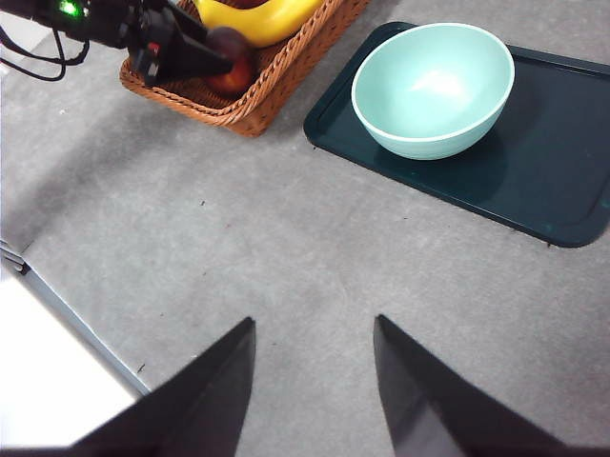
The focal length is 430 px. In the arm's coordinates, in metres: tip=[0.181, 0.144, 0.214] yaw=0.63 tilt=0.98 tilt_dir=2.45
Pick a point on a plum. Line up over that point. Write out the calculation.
Plum: at (240, 74)
Spot straight below the gripper: (414, 427)
Offset right in the image: about -0.123 m
Offset up in the image: about 0.315 m
Image right, in the arm's axes = (cos(yaw), sin(yaw)) = (cos(0.63), sin(0.63)) = (0.808, 0.589)
Image up, in the arm's axes = (-sin(yaw), cos(yaw)) = (-0.589, 0.808)
Move = offset right * image right + offset up * image up = -0.123 * (0.808, 0.589) + 0.315 * (-0.589, 0.808) = (-0.285, 0.182) m
Goal = tip + move = (0.181, 0.144) + (-0.285, 0.182) = (-0.104, 0.326) m
Length of the move = sqrt((-0.285)^2 + 0.182^2) = 0.338 m
Lined up to begin with (within 0.02 m)? 0.338 >= 0.02, so no
